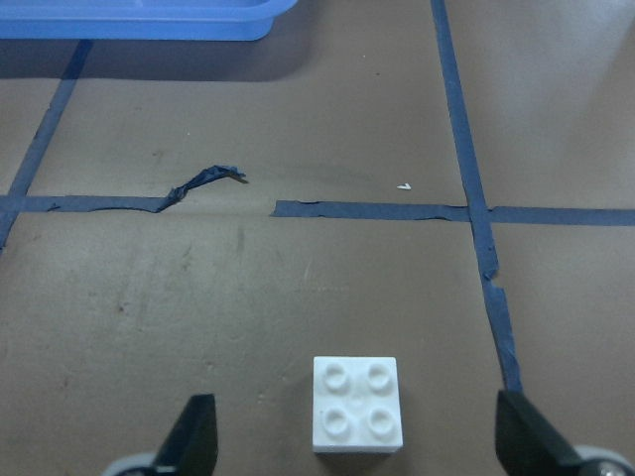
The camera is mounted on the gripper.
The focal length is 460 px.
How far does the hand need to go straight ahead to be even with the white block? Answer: 0.010 meters
